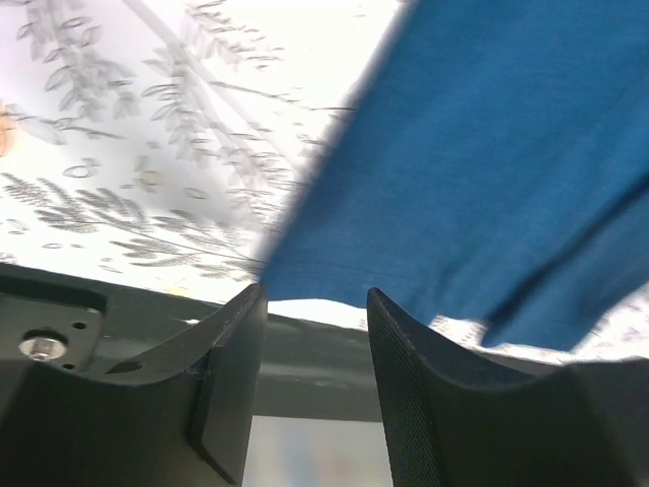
Determine whether the gripper is lined up with the blue cloth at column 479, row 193 to a tolerance of 0.033 metres.
A) No
B) Yes
A) No
How far ahead, along the approach direction, is the blue cloth from the gripper fingers?
A) 0.02 metres
B) 0.03 metres
C) 0.05 metres
C) 0.05 metres
